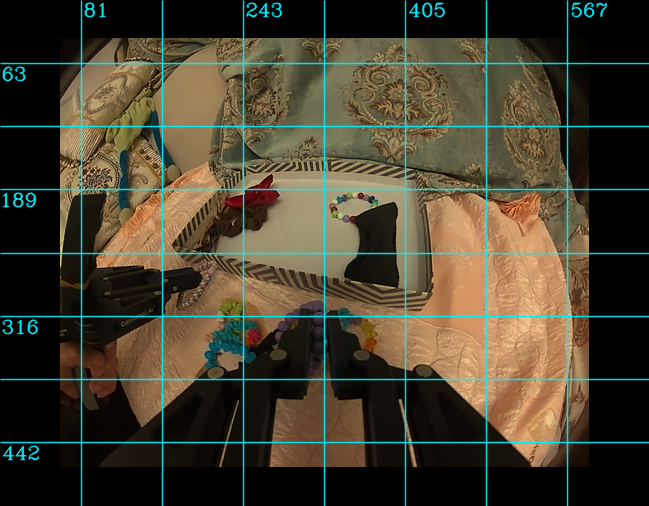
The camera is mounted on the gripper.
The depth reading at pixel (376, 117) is 28.7 cm.
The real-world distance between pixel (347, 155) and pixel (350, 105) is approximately 10.9 cm.
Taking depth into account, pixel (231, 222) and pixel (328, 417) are 27.0 cm apart.
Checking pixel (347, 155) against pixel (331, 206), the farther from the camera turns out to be pixel (347, 155).
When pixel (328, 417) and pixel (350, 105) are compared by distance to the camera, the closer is pixel (328, 417).
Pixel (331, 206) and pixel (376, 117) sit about 20.8 cm from each other.
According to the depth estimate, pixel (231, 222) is 27.5 cm from the camera.
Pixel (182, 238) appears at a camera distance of 25.8 cm.
